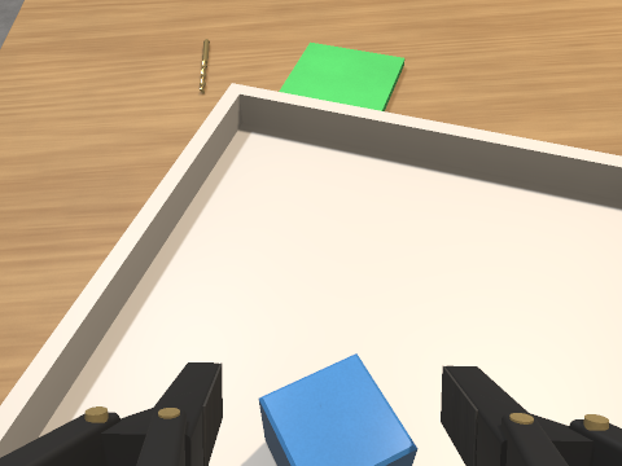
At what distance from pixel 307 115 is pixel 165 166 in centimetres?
7.8

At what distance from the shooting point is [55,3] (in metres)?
0.421

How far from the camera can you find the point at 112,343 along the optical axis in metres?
0.232

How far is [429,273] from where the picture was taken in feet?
0.834

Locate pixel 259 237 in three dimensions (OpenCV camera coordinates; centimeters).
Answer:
(-2.3, 0.2, 26.8)

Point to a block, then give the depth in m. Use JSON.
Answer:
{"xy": [334, 421], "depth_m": 0.175}

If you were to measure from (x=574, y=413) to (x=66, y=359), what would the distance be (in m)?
0.182

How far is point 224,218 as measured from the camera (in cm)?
27.6

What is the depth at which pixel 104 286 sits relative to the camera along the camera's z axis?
22.7cm

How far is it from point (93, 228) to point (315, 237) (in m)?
0.105

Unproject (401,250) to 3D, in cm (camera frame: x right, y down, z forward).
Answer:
(3.9, 0.8, 26.3)

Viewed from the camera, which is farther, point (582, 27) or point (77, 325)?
point (582, 27)

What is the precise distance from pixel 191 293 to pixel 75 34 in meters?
0.239

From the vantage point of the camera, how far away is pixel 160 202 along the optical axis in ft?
0.843

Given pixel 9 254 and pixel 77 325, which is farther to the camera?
pixel 9 254

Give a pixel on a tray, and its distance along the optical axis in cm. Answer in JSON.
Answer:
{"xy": [385, 278], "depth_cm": 25.3}

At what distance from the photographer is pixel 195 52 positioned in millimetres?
375

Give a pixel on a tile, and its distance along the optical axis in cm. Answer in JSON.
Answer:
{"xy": [345, 77], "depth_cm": 34.5}

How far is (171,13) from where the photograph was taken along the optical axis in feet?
1.338

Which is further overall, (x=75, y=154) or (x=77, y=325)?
(x=75, y=154)
